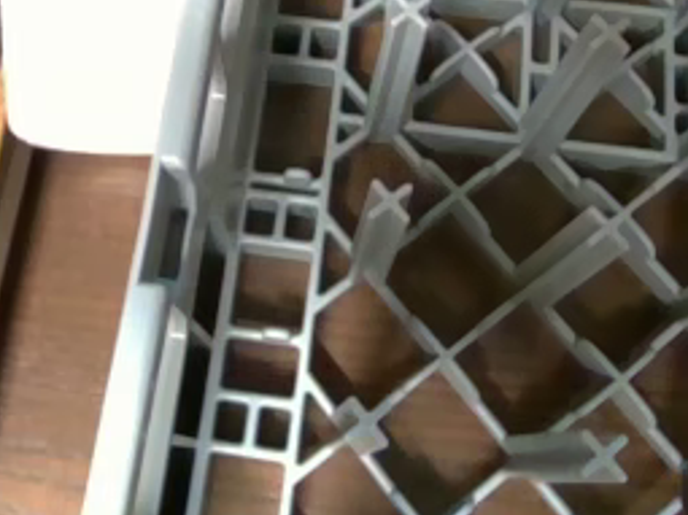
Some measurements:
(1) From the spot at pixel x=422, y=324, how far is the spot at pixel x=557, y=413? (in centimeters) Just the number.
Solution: 5.3
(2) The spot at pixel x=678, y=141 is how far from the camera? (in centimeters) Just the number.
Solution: 30.4
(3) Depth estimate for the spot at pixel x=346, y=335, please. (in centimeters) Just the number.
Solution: 29.8
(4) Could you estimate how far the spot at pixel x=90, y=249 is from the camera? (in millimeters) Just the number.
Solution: 304
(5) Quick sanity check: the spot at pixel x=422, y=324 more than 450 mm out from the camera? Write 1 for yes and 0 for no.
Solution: 0
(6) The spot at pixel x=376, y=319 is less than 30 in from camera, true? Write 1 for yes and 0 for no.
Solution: 1
